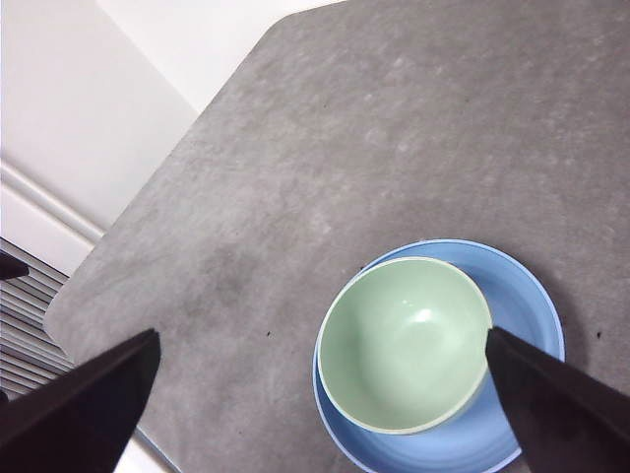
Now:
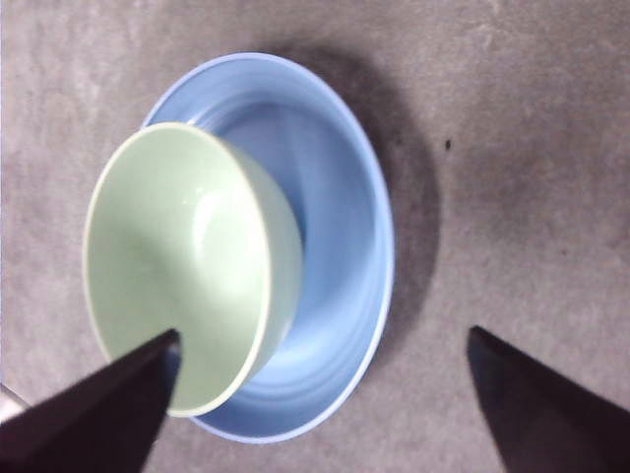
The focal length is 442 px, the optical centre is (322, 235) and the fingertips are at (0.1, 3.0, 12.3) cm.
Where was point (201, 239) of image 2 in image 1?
[400, 333]
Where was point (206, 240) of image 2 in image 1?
[403, 335]
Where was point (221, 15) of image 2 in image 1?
[446, 219]
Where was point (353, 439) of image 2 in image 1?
out of view
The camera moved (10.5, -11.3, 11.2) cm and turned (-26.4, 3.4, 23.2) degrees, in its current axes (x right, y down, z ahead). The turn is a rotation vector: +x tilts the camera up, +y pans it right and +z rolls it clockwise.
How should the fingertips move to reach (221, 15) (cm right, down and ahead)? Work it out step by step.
In image 1: (446, 219)
Lens distortion: small
Corrected for the turn = (446, 219) rotated by (26.4, -3.4, -23.2) degrees = (372, -50)
Disparity in x = 372 - 221 = 151 px
Pixels from centre = 372 - 322 = 50 px
Depth = (focal length * move right - pixels from centre * move ahead) / disparity = (442 * 10.5 - 50 * 11.2) / 151 = (4641 - 560) / 151 = 4081 / 151 = 27.0 cm
Right of the camera ~ -6.1 cm
Down from the camera ~ -13.3 cm
From the fingertips = (right, down, depth) - fingertips = (-6.1, -13.3, 27.0) - (0.1, 3.0, 12.3) = (-6.2, -16.3, 14.7) cm
Between the fingers? no
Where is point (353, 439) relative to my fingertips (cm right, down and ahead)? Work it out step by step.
In image 1: out of view, so can't triangulate
Depth ~ 22.6 cm
Right of the camera = (x - centre x) * depth / focal length = (353 - 322) * 22.6 / 442 = 1.6 cm
Down from the camera = (y - centre y) * depth / focal length = (439 - 235) * 22.6 / 442 = 10.4 cm
From the fingertips = (right, down, depth) - fingertips = (1.6, 10.4, 22.6) - (0.1, 3.0, 12.3) = (1.5, 7.4, 10.3) cm
Between the fingers? no
